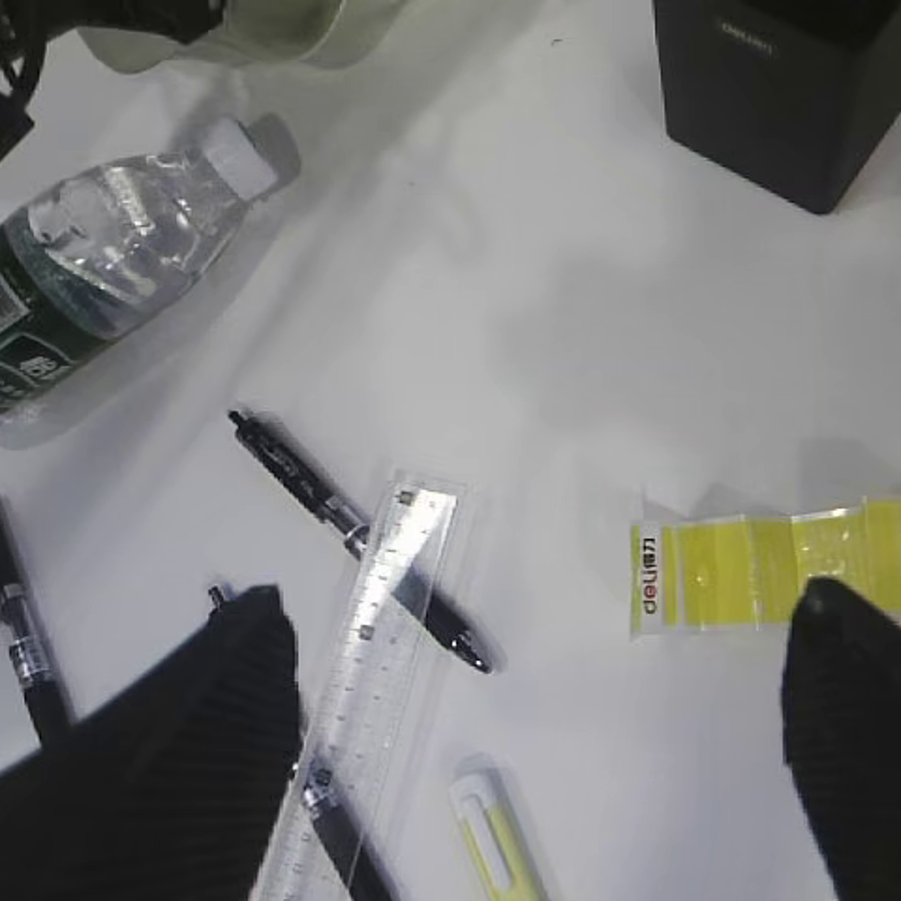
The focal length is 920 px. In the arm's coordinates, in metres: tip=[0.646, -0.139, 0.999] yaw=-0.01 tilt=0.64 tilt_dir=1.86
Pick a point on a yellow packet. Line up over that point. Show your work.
Yellow packet: at (793, 569)
Spot straight below the gripper: (650, 589)
Gap right in the picture ≈ 0.048 m
Gap up in the picture ≈ 0.006 m
Picture right, in the arm's axes = (cos(yaw), sin(yaw)) = (cos(-0.01), sin(-0.01)) = (1.000, -0.010)
Picture up, in the arm's axes = (-sin(yaw), cos(yaw)) = (0.010, 1.000)
Move = gap right · picture right + gap up · picture up = 0.048 · (1.000, -0.010) + 0.006 · (0.010, 1.000) = (0.048, 0.006) m
New position = tip + move = (0.646, -0.139) + (0.048, 0.006) = (0.694, -0.133) m
Length of the move = √(0.048² + 0.006²) = 0.048 m
Lined up before the move (within 0.02 m)? 0.048 ≥ 0.02, so no
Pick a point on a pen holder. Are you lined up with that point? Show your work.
Pen holder: at (793, 85)
Spot straight below the gripper: (650, 589)
Gap right in the picture ≈ 0.051 m
Gap up in the picture ≈ 0.153 m
Picture right, in the arm's axes = (cos(yaw), sin(yaw)) = (cos(-0.01), sin(-0.01)) = (1.000, -0.010)
Picture up, in the arm's axes = (-sin(yaw), cos(yaw)) = (0.010, 1.000)
Move = gap right · picture right + gap up · picture up = 0.051 · (1.000, -0.010) + 0.153 · (0.010, 1.000) = (0.053, 0.152) m
New position = tip + move = (0.646, -0.139) + (0.053, 0.152) = (0.699, 0.013) m
Length of the move = √(0.053² + 0.152²) = 0.161 m
Lined up (within 0.02 m)? 0.161 ≥ 0.02, so no
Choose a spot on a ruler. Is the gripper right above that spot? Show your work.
Ruler: at (361, 657)
Spot straight below the gripper: (650, 589)
Gap right in the picture ≈ -0.108 m
Gap up in the picture ≈ -0.024 m
Picture right, in the arm's axes = (cos(yaw), sin(yaw)) = (cos(-0.01), sin(-0.01)) = (1.000, -0.010)
Picture up, in the arm's axes = (-sin(yaw), cos(yaw)) = (0.010, 1.000)
Move = gap right · picture right + gap up · picture up = -0.108 · (1.000, -0.010) + (-0.024) · (0.010, 1.000) = (-0.108, -0.023) m
New position = tip + move = (0.646, -0.139) + (-0.108, -0.023) = (0.538, -0.162) m
Length of the move = √((-0.108)² + (-0.023)²) = 0.110 m
Lined up (within 0.02 m)? 0.110 ≥ 0.02, so no
